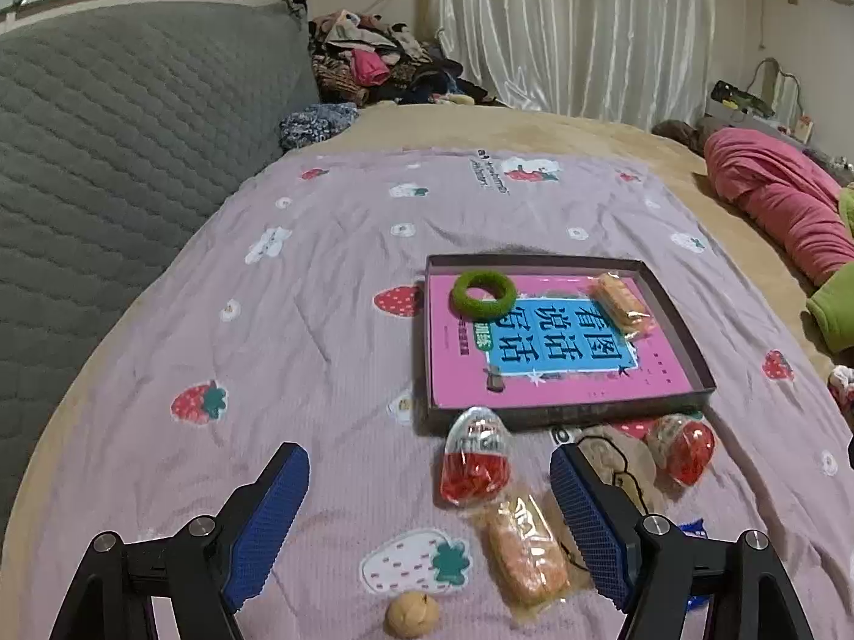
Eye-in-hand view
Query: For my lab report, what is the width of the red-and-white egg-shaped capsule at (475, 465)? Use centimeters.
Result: 5.1
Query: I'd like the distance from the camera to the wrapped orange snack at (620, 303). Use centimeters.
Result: 40.8
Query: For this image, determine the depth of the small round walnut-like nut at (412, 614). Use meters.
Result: 0.201
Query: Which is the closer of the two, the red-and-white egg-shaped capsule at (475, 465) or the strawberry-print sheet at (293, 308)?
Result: red-and-white egg-shaped capsule
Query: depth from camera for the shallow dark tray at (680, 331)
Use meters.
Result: 0.386
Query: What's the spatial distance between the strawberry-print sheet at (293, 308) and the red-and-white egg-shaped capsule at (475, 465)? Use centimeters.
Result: 29.6
